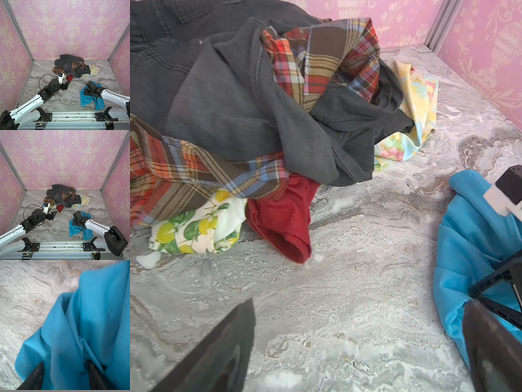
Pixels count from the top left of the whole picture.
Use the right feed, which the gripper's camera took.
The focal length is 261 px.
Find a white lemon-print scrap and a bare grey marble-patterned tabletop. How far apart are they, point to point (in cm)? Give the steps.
White lemon-print scrap: at (195, 227), depth ≈ 26.4 cm
Bare grey marble-patterned tabletop: at (158, 300), depth ≈ 25.5 cm
Offset in the image plane ≈ 7.2 cm
Depth offset = 26.4 - 25.5 = 0.9 cm
Distance = sqrt(offset in the image plane^2 + depth offset^2) = sqrt(7.2^2 + 0.9^2) = 7.3 cm
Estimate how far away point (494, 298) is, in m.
0.292
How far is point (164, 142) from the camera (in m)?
0.254
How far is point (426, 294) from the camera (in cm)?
32.7
